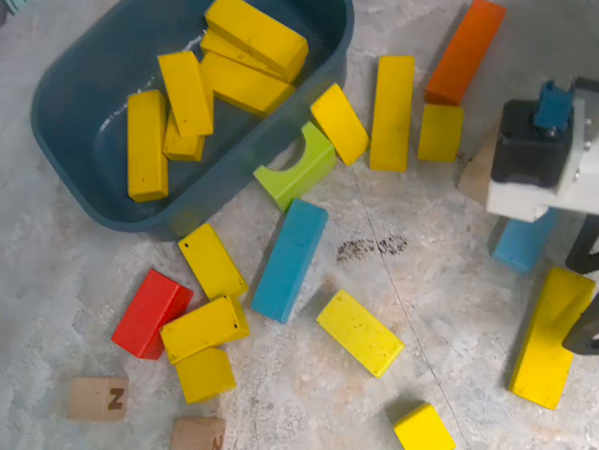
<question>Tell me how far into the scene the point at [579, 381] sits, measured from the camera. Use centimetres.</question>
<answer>27.9 centimetres.</answer>
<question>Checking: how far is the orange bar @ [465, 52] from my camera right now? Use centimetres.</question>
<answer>35.3 centimetres.</answer>
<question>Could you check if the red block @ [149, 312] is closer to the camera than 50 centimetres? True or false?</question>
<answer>True.</answer>
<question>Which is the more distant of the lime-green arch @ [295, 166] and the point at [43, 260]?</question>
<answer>The point at [43, 260].</answer>
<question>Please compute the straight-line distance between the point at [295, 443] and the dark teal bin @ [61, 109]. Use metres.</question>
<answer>0.306 metres.</answer>
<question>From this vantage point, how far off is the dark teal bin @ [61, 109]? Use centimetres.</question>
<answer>37.0 centimetres.</answer>
